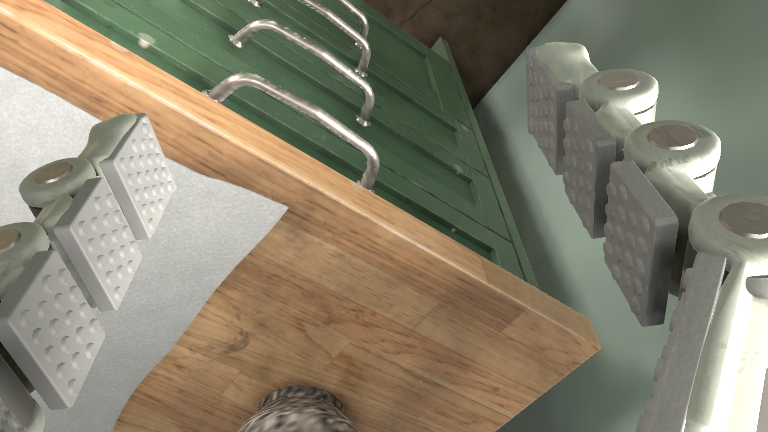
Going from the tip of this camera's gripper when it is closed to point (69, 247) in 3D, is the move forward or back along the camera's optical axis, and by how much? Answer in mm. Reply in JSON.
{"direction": "back", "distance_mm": 32}

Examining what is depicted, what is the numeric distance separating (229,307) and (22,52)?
0.240m

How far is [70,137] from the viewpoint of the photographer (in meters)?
0.421

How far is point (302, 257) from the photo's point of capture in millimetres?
490

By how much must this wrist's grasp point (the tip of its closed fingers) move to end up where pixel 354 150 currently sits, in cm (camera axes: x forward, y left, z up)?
(49.1, 2.0, 4.9)

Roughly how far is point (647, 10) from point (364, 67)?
0.531m

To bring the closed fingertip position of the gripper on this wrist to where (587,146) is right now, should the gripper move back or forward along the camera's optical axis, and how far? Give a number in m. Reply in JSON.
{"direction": "back", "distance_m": 0.036}

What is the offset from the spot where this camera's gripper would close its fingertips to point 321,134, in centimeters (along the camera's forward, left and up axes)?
(47.0, 5.2, 6.3)

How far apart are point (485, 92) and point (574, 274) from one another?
0.640m

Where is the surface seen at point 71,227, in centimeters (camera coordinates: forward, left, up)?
(11.5, 5.8, -0.2)

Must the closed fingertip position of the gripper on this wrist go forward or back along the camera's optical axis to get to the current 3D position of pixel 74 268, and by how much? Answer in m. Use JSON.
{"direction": "back", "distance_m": 0.026}

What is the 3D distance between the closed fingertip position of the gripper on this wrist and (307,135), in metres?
0.458

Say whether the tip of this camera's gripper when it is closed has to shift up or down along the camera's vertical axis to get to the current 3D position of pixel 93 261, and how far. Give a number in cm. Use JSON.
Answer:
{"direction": "down", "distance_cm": 2.7}

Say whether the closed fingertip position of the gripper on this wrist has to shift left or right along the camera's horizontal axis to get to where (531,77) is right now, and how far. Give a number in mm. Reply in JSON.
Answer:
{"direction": "right", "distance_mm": 45}

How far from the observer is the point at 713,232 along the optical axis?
8.4 cm

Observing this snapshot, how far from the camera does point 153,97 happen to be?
408 mm

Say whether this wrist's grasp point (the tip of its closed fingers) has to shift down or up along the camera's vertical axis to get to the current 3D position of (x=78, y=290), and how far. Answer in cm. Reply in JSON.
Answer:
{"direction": "down", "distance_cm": 3.2}

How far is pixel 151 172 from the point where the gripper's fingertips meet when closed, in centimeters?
4.6

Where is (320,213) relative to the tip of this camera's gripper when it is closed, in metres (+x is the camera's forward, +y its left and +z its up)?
(0.318, 0.037, -0.016)

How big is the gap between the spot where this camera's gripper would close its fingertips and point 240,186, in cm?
31.5
